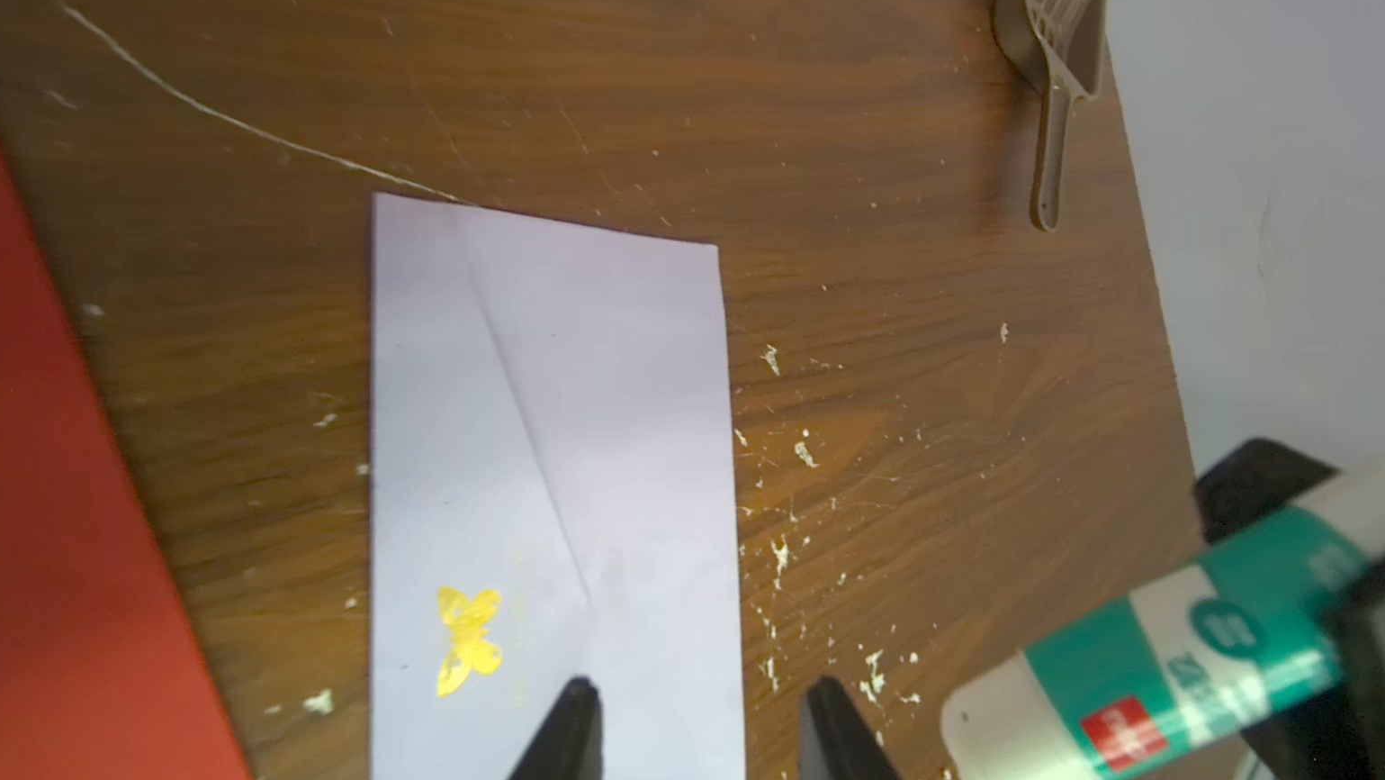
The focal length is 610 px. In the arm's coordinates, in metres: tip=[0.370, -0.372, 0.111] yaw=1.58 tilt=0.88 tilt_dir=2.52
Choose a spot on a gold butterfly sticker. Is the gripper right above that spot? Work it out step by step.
Gold butterfly sticker: pixel (467, 639)
Going straight down, the gripper lands at: (514, 600)
Offset right in the image ≈ -0.012 m
Offset up in the image ≈ -0.008 m
Image right, in the arm's axes = (cos(yaw), sin(yaw)) = (cos(1.58), sin(1.58)) = (-0.009, 1.000)
Image up, in the arm's axes = (-sin(yaw), cos(yaw)) = (-1.000, -0.009)
Move = offset right × image right + offset up × image up = -0.012 × (-0.009, 1.000) + (-0.008) × (-1.000, -0.009) = (0.008, -0.012) m
New position = tip + move = (0.370, -0.372) + (0.008, -0.012) = (0.378, -0.384) m
Distance to move = √(0.008² + (-0.012)²) = 0.014 m
Lined up (within 0.02 m)? 0.014 < 0.02, so yes
